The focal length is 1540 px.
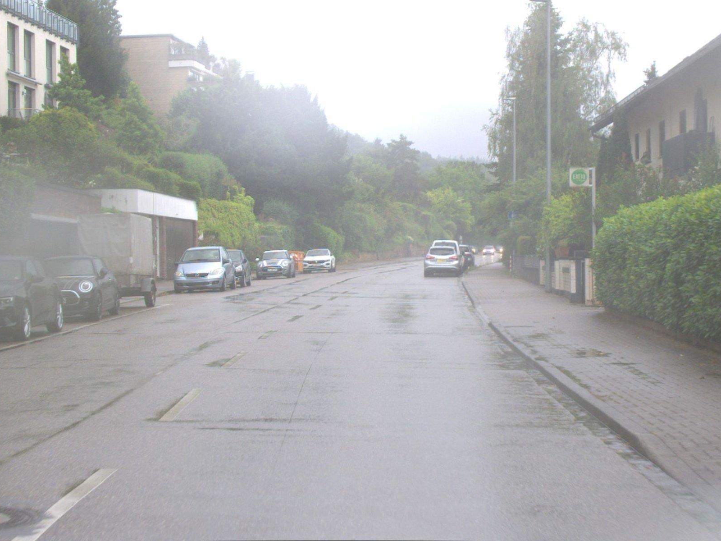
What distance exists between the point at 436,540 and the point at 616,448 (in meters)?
3.89

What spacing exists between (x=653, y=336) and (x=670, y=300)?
2276mm

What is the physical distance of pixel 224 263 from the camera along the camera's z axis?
52.9 meters

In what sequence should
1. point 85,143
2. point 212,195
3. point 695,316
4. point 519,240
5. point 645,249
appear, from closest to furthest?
point 695,316, point 645,249, point 85,143, point 212,195, point 519,240

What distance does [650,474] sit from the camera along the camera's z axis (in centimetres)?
1039

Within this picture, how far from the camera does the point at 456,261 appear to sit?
250ft

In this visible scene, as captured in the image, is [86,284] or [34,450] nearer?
[34,450]

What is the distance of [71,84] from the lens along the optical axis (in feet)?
254

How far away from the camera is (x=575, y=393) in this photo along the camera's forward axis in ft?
51.6

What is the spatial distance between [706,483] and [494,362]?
30.5 ft

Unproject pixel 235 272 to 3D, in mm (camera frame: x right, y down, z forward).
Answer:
(-4295, 77, 52826)

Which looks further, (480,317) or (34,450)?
(480,317)

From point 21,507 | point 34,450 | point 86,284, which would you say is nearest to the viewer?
point 21,507

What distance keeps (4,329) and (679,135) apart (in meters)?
29.5

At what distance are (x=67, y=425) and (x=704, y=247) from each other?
10.9m

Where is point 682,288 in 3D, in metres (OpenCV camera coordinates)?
(4.85, 0.27, 23.34)

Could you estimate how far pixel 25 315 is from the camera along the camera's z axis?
25489 mm

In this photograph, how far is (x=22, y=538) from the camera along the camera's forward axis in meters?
8.06

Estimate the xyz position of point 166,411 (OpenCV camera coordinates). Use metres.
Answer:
(-1.76, 1.27, 13.97)

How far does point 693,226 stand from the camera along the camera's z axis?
22407 mm

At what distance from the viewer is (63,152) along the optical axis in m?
59.7

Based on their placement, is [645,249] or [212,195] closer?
[645,249]

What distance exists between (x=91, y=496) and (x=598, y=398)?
7.22m
